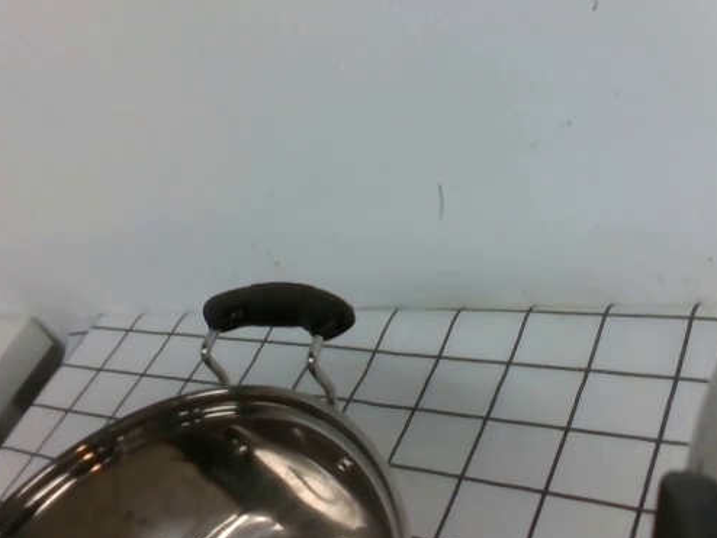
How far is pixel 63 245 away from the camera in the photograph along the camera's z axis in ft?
2.178

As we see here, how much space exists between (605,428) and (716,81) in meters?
0.184

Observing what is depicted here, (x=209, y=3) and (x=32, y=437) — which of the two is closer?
(x=209, y=3)

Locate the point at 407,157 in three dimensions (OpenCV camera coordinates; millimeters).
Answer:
(26, -61, 479)

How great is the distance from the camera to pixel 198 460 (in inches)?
15.74

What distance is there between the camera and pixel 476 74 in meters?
0.426

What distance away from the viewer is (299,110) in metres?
0.484

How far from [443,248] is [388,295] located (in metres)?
0.066

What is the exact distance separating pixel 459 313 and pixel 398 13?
20.7cm

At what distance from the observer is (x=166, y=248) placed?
620mm

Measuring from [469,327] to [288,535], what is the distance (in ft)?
0.621

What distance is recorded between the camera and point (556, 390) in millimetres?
487

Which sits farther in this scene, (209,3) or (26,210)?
(26,210)

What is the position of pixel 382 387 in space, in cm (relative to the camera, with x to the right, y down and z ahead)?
(1.5, 7.3, 53.8)

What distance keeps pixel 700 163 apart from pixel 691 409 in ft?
0.414

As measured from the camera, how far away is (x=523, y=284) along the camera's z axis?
20.70 inches

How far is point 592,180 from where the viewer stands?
44.8 cm

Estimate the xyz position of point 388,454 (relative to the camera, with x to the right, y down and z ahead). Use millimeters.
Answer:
(17, 106, 499)

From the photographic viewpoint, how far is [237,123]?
1.668 ft

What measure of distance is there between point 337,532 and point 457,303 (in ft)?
0.646
